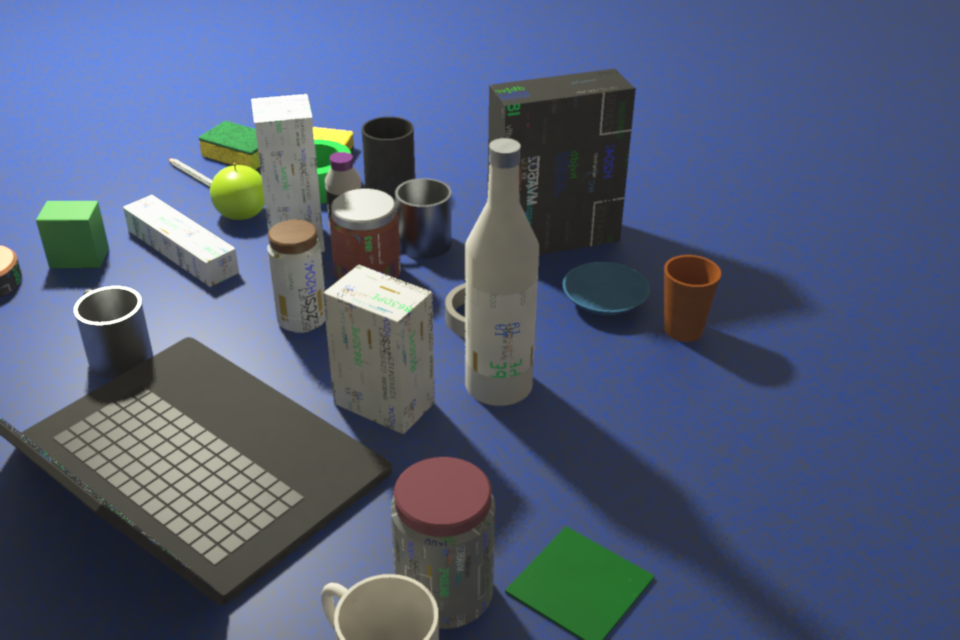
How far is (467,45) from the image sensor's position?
199.8 cm

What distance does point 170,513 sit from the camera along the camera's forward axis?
104.2 centimetres

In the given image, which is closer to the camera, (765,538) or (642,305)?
(765,538)

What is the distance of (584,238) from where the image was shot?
4.728 ft

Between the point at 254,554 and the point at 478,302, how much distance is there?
336mm

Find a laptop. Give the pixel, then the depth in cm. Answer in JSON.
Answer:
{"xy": [203, 465], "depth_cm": 109.6}

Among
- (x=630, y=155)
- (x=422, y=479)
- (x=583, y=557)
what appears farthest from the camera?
(x=630, y=155)

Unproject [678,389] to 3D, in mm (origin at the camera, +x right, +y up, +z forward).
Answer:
(224, -79, 1216)

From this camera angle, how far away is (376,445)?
1.14m

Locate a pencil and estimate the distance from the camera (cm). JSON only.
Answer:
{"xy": [191, 172], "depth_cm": 158.8}

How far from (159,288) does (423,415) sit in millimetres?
419

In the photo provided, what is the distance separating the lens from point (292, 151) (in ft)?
4.39

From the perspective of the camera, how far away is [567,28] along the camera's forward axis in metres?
2.07

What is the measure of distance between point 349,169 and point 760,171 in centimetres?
62.9

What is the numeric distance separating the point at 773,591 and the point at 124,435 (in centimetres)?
67.0

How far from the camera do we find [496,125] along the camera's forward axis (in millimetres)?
1335

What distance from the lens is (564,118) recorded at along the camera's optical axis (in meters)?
1.32

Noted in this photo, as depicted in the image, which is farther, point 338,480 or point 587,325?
point 587,325

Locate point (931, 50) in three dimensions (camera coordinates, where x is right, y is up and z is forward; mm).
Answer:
(838, 500, 1998)
